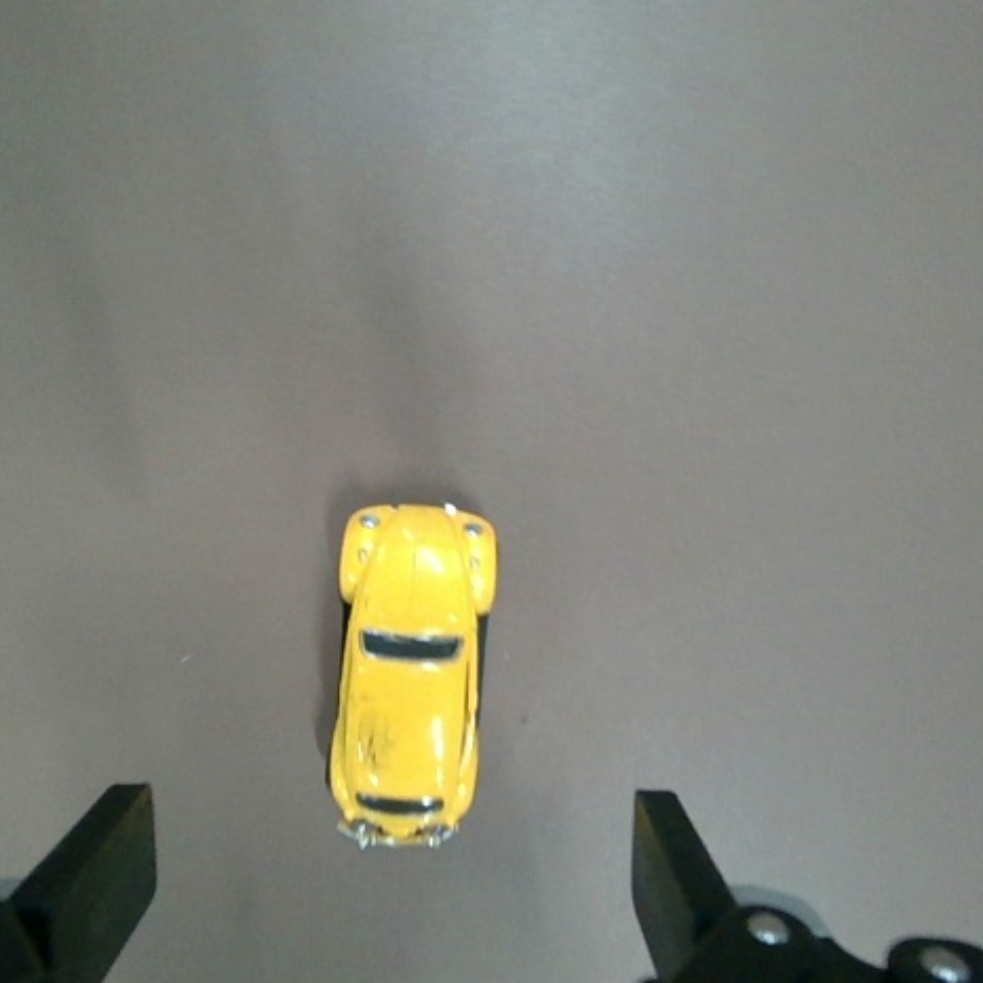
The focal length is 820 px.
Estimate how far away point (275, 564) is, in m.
0.267
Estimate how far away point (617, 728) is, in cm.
27.4
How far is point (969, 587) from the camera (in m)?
0.268
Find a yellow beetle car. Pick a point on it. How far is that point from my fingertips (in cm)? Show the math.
Where the fingertips would meet: pixel (400, 806), depth: about 16.4 cm
Yellow beetle car: pixel (418, 564), depth: about 23.6 cm
Forward = object depth - fingertip depth = 23.6 - 16.4 = 7.2 cm
Right of the fingertips: about 0.0 cm
Down from the fingertips: about -4.4 cm
Distance = sqrt(forward^2 + right^2 + down^2) = sqrt(7.2^2 + 0.0^2 + (-4.4)^2) = 8.4 cm
